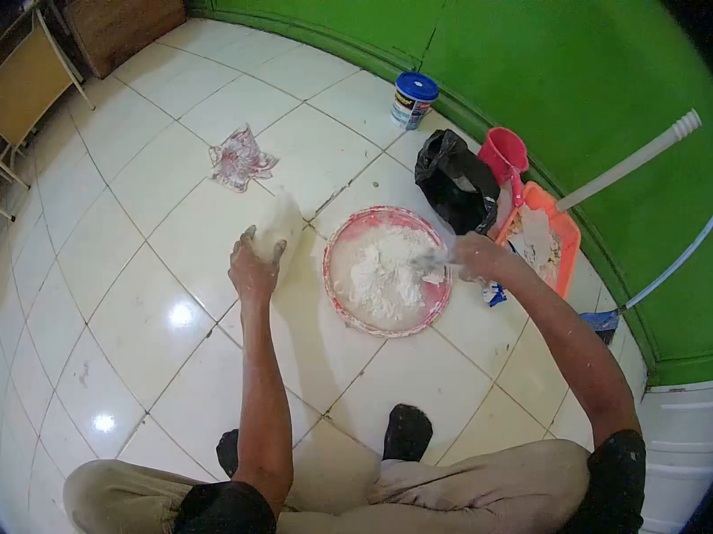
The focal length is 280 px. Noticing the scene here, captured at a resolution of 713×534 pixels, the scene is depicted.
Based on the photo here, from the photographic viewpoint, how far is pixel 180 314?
1.626 ft

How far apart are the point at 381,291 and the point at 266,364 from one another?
0.29 metres

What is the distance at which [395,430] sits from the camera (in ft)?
1.60

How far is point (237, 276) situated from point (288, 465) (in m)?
0.31

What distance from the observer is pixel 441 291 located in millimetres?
594

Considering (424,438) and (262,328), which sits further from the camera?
(424,438)

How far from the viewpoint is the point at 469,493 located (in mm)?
227

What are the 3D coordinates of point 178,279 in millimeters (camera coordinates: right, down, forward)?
(-401, 25, 524)

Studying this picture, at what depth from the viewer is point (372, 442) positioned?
491 mm

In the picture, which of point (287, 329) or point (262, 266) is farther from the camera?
point (287, 329)

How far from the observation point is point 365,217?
2.020ft

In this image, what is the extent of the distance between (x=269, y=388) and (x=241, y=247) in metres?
0.24

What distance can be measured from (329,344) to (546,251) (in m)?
0.67

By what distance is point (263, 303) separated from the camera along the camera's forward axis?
0.41m

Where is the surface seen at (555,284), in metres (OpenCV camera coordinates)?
(0.602, 0.045, 0.667)

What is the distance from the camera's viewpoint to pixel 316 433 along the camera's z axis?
48.6cm

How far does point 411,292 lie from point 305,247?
24.8cm

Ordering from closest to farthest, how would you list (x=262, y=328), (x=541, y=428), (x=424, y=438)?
(x=262, y=328) < (x=424, y=438) < (x=541, y=428)

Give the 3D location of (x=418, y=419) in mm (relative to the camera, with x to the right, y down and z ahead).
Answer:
(136, 320, 503)

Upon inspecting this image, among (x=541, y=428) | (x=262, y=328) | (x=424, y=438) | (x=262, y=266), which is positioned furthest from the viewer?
(x=541, y=428)

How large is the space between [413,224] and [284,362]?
16.63 inches

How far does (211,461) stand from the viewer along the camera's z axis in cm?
43.1

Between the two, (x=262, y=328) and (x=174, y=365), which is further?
(x=174, y=365)
